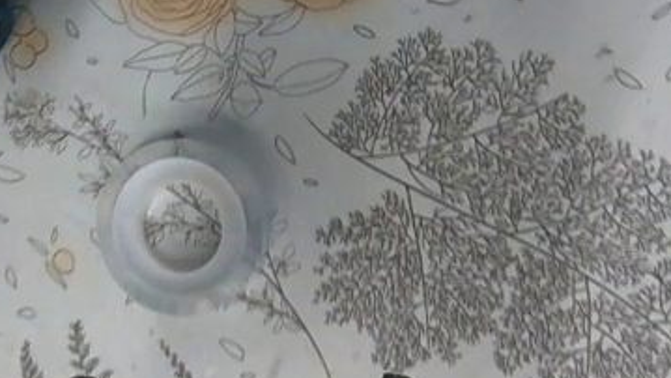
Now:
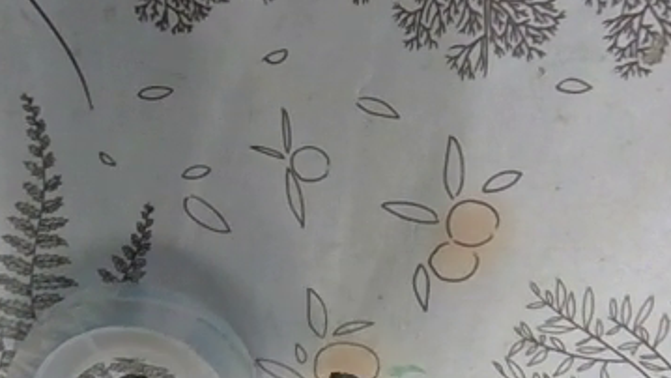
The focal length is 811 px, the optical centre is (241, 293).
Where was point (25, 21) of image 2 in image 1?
[305, 351]
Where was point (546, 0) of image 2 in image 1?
out of view
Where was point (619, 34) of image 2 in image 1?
out of view
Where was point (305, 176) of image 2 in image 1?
out of view
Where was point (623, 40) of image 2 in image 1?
out of view
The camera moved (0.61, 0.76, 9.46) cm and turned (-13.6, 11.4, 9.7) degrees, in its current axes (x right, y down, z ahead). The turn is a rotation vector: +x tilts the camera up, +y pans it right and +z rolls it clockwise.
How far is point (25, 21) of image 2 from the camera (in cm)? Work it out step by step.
In image 1: (305, 351)
Lens distortion: small
Corrected for the turn = (305, 351) rotated by (13.6, -11.4, -9.7) degrees = (135, 159)
Parallax in y = 159 - 21 = 138 px
Pixels from centre = 159 - 293 = -134 px
Depth = (focal length * move down - pixels from centre * move ahead) / parallax = (811 * 0.76 - (-134) * 9.46) / 138 = (616.36 - (-1267.64)) / 138 = 1884 / 138 = 13.7 cm
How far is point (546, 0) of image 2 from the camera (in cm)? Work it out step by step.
In image 1: out of view, so can't triangulate
Depth: about 13.1 cm
